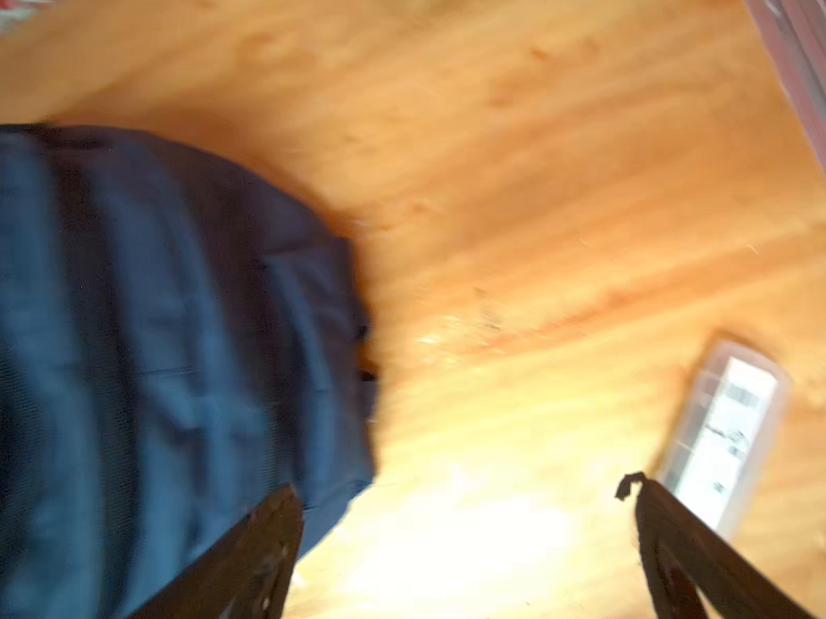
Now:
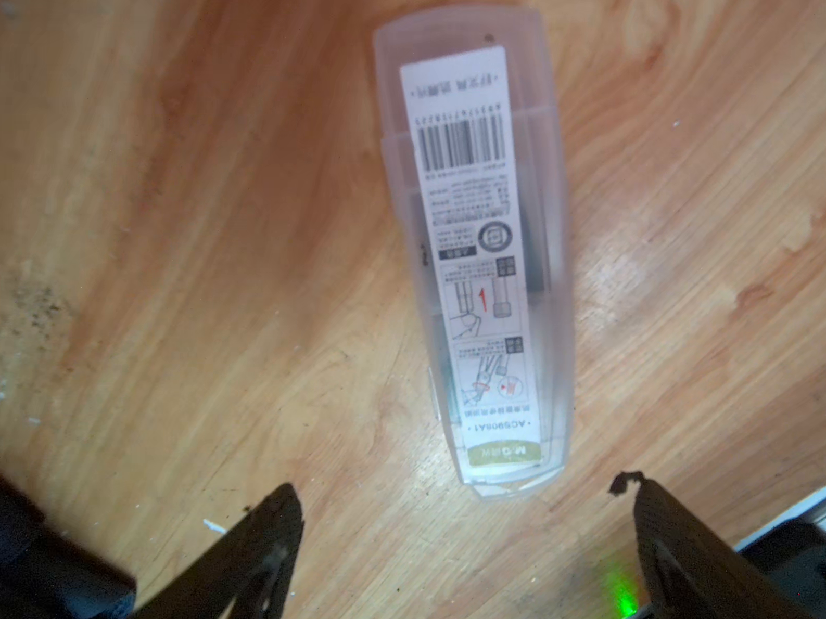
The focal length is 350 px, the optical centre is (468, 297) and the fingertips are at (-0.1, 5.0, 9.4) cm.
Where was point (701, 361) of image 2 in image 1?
[795, 568]
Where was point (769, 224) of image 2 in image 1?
out of view
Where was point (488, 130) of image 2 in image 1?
[754, 398]
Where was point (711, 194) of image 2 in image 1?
out of view
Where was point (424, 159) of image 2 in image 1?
[722, 391]
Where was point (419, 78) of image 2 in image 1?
[737, 365]
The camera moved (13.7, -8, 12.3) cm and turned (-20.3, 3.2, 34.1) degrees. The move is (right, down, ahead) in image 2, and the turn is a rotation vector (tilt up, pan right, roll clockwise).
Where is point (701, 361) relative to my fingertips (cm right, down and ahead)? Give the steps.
In image 1: (795, 568)
Lens distortion: small, but non-square pixels can throw off triangulation
Depth ≈ 12.4 cm
Right of the camera ≈ 8.3 cm
Down from the camera ≈ 2.1 cm
Offset = (right, down, depth) − fingertips = (8.3, 2.1, 12.4) − (-0.1, 5.0, 9.4) = (8.4, -2.9, 3.0) cm
Between the fingers? no
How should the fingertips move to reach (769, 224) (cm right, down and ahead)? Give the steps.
In image 1: out of view, so can't triangulate
Depth ≈ 10.8 cm
Right of the camera ≈ 9.3 cm
Down from the camera ≈ -2.1 cm
Offset = (right, down, depth) − fingertips = (9.3, -2.1, 10.8) − (-0.1, 5.0, 9.4) = (9.4, -7.1, 1.4) cm
Between the fingers? no
